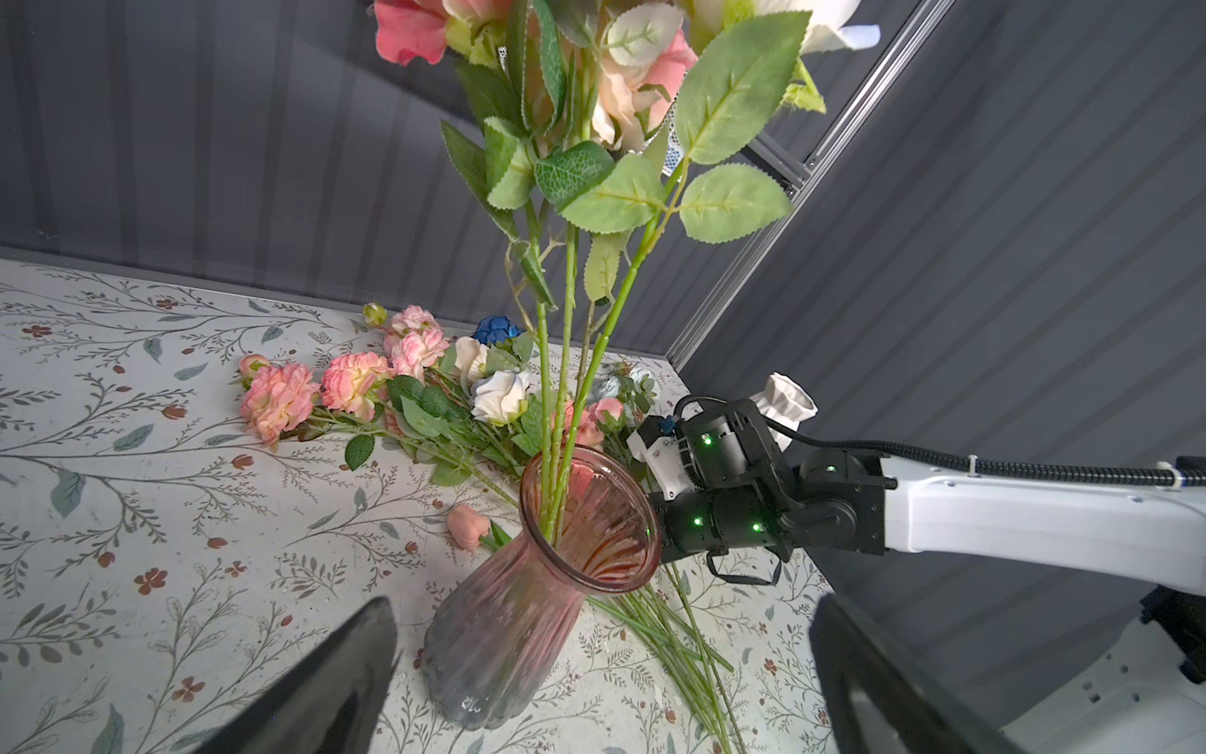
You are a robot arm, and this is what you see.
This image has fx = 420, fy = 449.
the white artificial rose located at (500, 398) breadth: 5.7 cm
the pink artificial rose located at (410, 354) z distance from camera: 47.4 cm
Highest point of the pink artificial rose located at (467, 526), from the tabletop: 3.0 cm
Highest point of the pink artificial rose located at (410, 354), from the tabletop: 9.3 cm
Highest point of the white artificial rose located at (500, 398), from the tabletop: 11.3 cm
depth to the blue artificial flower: 57.1 cm
